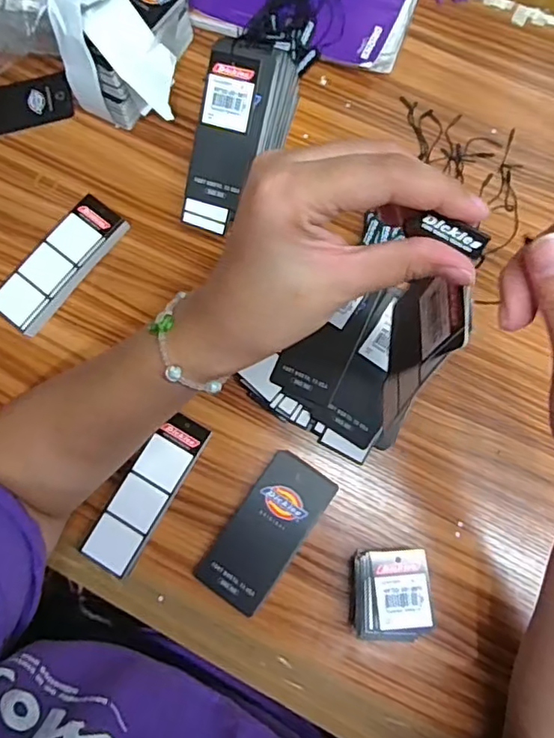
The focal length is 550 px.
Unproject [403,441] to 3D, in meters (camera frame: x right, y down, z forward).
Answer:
(0.096, 0.055, 0.415)

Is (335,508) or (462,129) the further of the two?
(462,129)

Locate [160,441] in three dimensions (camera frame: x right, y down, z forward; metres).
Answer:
(-0.086, 0.053, 0.406)

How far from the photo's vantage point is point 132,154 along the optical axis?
1.604 ft

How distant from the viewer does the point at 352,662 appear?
0.383 metres

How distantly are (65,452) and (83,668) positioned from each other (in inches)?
4.43

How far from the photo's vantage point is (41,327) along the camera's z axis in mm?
440

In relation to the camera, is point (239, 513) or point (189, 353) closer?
point (189, 353)

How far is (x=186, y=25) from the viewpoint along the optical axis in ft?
1.594

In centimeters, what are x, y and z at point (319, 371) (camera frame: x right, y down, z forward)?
(3.1, 0.2, 40.7)

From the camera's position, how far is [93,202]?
0.448m

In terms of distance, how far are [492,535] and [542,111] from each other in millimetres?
359

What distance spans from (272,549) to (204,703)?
0.107 m

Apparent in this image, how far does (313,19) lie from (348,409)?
13.61 inches

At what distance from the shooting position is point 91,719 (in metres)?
0.250

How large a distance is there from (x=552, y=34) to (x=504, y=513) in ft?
1.383

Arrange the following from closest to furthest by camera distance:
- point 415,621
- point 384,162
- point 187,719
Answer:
1. point 384,162
2. point 187,719
3. point 415,621

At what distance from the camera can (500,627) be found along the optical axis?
0.383 meters

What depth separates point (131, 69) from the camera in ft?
1.385

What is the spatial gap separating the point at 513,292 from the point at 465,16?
425 millimetres

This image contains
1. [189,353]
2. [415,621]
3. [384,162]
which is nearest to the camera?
[384,162]

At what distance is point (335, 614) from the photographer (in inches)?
15.35

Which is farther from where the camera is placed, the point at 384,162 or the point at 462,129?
the point at 462,129
